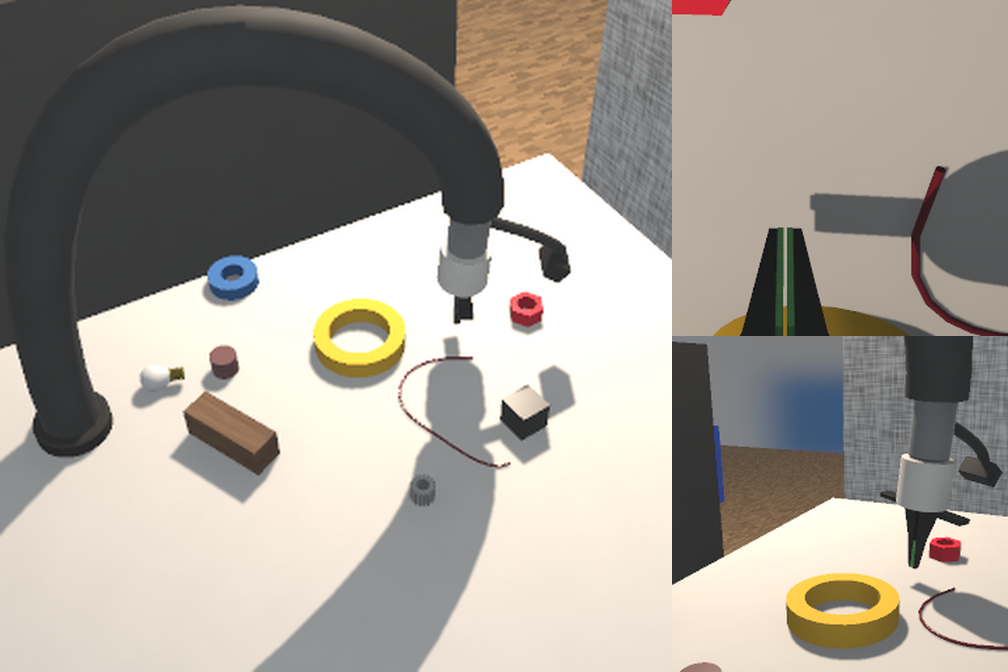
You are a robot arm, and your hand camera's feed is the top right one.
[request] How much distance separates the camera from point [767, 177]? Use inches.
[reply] 5.5
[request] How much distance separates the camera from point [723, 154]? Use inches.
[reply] 5.3
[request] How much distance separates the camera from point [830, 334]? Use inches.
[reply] 7.0
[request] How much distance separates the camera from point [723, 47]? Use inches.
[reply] 4.3
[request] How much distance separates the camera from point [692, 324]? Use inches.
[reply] 7.8
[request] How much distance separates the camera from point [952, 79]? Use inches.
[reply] 4.7
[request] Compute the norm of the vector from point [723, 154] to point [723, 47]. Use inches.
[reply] 1.5
